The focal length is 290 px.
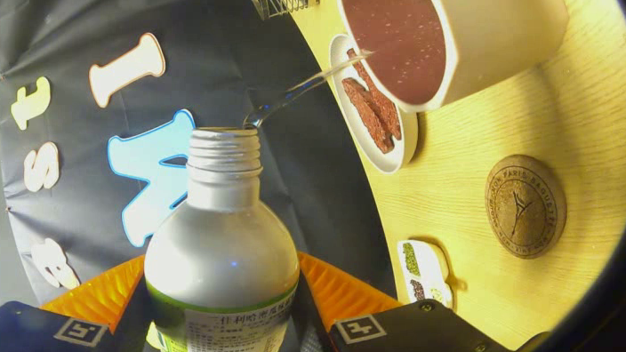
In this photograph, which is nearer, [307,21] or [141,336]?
[141,336]

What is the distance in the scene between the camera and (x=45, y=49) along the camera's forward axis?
0.637m

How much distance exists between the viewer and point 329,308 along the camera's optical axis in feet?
0.327

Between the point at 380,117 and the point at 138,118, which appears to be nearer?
the point at 380,117

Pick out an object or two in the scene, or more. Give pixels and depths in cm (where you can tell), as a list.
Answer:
- bottle (221, 268): 9.1 cm
- coaster (525, 206)
- cup (445, 20)

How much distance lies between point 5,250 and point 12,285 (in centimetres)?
19.9

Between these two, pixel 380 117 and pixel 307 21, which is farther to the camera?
pixel 307 21

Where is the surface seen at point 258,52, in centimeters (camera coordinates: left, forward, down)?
(11.8, 63.7, -33.9)

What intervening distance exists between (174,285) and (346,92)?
380mm

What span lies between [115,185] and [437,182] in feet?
2.432

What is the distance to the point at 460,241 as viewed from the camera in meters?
0.264

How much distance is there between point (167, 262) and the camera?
0.091m

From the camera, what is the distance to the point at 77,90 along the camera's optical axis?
2.194ft

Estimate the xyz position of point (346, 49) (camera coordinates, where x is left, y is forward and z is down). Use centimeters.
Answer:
(-5.5, 35.6, -18.8)

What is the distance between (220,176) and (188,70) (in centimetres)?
68.8

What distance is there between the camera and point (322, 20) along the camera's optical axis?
46.1 centimetres

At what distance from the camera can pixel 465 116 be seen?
8.23 inches

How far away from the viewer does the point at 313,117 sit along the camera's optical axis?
2.055 ft
